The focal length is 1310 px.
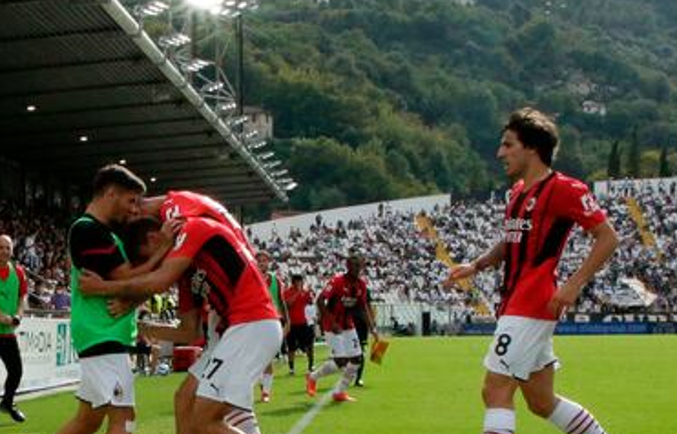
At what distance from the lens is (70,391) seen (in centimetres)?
2218

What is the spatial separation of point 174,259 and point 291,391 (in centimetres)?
1346

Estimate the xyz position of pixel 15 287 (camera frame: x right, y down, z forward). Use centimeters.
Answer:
(-348, 76, 1412)

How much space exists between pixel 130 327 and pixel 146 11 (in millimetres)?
25372

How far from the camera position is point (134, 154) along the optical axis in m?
44.5

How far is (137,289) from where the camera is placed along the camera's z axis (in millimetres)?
6829

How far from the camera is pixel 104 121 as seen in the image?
37.8 metres

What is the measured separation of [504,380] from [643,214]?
65240 mm

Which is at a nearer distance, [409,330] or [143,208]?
[143,208]

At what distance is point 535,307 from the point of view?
7070mm

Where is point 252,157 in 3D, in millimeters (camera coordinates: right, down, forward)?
(-3138, -2167, 47954)

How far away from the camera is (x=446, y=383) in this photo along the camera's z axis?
68.0 feet

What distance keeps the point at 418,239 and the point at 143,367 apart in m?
41.3

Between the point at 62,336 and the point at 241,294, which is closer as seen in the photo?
the point at 241,294

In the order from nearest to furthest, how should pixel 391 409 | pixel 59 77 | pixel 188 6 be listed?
pixel 391 409, pixel 59 77, pixel 188 6

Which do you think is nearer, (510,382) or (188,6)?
(510,382)

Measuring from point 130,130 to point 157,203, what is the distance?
3264 centimetres

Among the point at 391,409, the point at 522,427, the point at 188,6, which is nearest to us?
the point at 522,427

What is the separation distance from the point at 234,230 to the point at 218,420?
104cm

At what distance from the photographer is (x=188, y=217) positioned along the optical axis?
22.9 feet

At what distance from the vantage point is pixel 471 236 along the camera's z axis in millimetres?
68942

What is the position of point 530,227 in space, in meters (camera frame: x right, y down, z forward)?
(1.06, 0.06, 7.21)

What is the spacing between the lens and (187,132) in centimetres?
3981
